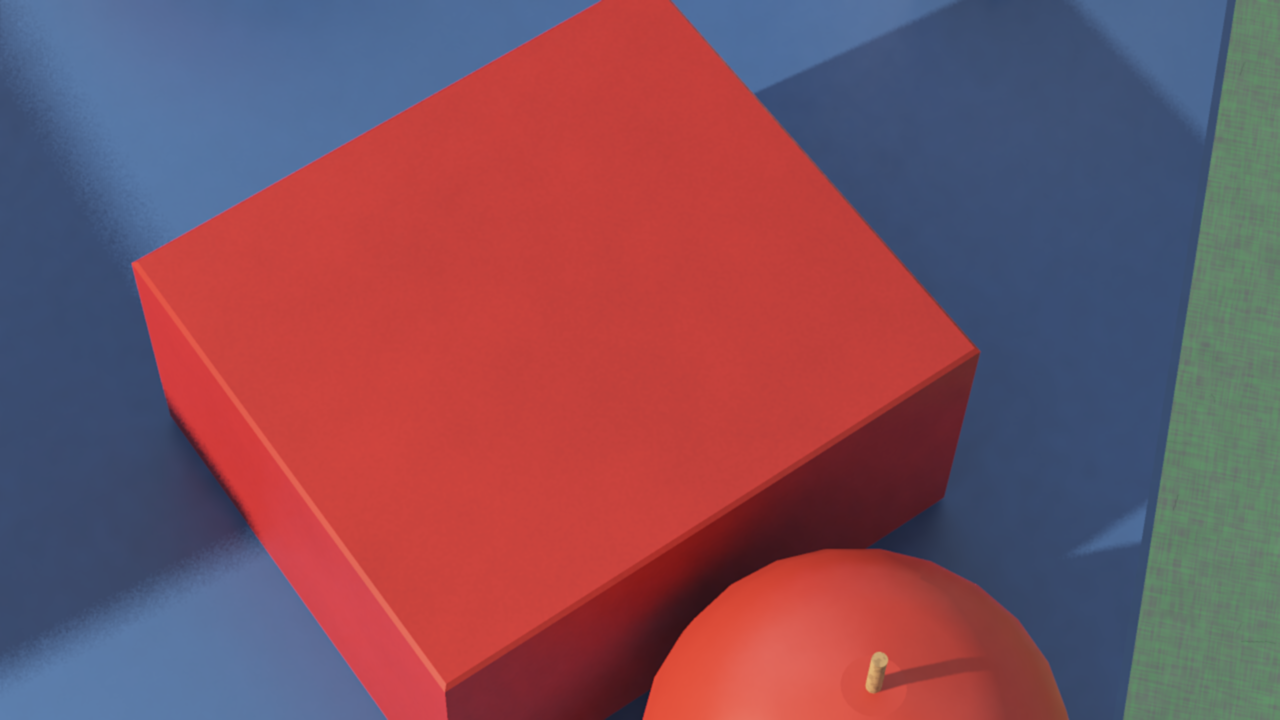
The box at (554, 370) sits 48.3cm from the camera.
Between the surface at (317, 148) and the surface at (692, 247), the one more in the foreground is the surface at (692, 247).
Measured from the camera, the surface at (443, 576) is 46.4cm away.
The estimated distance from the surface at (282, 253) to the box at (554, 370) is 5.2cm.
